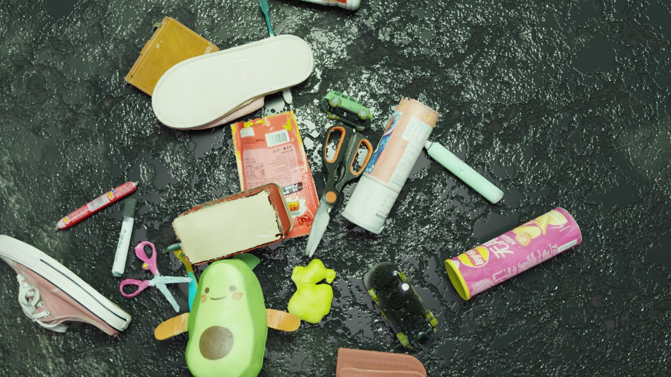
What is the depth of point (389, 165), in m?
0.740
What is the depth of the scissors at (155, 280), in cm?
78.0
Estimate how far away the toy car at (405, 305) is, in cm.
79.1
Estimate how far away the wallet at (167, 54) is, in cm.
80.2
